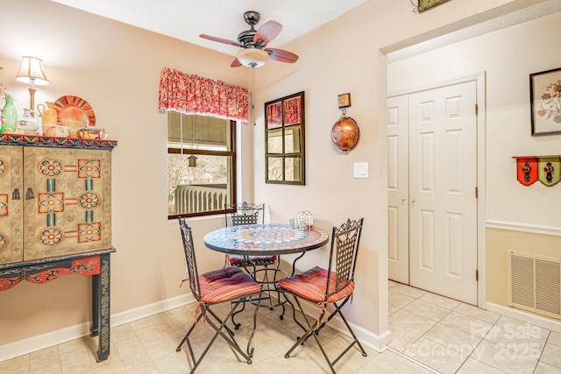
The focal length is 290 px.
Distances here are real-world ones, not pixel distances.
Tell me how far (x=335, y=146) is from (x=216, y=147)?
1498 millimetres

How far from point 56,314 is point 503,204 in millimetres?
3979

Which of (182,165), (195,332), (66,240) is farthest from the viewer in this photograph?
(182,165)

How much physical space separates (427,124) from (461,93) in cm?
43

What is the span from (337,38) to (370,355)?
253 centimetres

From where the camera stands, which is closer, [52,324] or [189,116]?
[52,324]

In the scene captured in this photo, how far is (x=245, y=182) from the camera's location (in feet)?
11.4

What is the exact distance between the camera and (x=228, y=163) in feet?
11.4

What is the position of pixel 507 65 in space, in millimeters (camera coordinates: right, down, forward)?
(2079, -1114, 2658)

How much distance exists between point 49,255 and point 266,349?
167 cm

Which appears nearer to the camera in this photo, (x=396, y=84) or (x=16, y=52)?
(x=16, y=52)

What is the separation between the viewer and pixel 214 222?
10.6 feet

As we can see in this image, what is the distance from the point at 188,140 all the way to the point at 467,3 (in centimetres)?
261

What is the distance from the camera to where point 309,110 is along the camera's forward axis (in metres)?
2.74

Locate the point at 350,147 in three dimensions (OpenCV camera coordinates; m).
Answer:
(0.56, -0.32, 2.35)

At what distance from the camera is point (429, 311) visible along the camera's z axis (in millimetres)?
2797

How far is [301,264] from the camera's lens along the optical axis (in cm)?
289

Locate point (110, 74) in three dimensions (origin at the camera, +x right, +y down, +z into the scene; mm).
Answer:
(-1490, -986, 2555)

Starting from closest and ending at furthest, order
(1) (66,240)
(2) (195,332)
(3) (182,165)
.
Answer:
(1) (66,240), (2) (195,332), (3) (182,165)

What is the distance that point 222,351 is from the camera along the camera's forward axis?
86.0 inches

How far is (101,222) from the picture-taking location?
7.06ft

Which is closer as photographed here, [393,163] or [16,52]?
[16,52]

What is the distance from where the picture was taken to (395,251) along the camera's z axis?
11.6 ft
